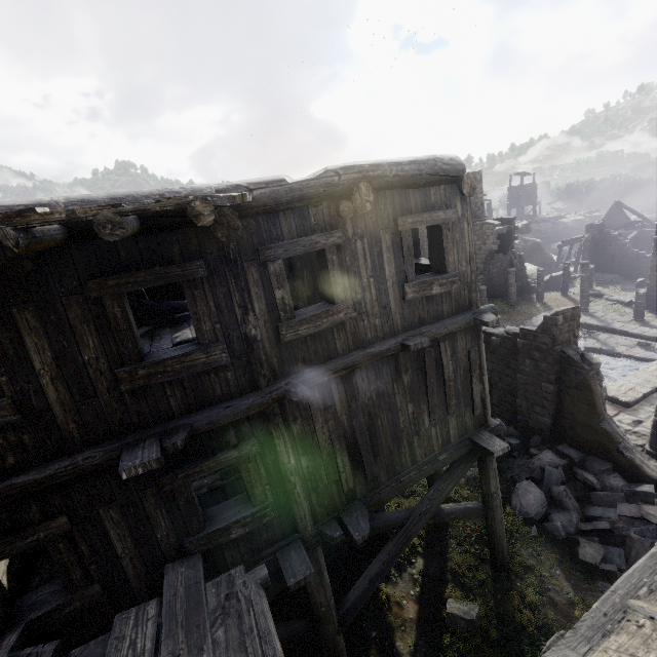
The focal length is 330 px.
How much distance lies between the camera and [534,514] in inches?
389

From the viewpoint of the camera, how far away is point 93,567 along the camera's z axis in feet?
14.3

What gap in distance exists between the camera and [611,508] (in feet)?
31.1

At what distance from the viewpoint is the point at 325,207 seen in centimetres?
498

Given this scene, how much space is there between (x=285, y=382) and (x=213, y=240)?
7.53 feet

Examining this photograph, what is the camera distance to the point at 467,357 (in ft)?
22.5

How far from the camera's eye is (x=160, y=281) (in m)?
4.14

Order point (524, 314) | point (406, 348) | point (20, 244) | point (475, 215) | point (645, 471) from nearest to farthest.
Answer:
point (20, 244), point (406, 348), point (645, 471), point (524, 314), point (475, 215)

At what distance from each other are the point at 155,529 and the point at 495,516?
300 inches

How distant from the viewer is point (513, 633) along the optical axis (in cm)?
729

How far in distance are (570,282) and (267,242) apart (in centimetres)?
3976

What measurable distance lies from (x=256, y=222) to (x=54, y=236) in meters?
2.24

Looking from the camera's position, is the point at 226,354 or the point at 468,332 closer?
the point at 226,354

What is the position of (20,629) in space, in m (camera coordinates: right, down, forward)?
(-3.68, 3.60, 3.92)

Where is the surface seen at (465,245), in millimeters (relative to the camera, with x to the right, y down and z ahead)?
(2616, -1577, 6270)

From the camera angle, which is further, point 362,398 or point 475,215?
point 475,215

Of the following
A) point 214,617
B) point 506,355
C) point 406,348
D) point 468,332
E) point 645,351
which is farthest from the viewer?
point 645,351

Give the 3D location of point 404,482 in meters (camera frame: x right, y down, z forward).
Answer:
(1.52, 3.07, 6.53)

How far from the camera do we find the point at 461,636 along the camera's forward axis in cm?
721

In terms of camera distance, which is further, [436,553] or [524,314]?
[524,314]

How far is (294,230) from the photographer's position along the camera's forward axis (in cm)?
485

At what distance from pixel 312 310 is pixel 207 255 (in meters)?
1.77

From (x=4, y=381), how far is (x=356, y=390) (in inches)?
182
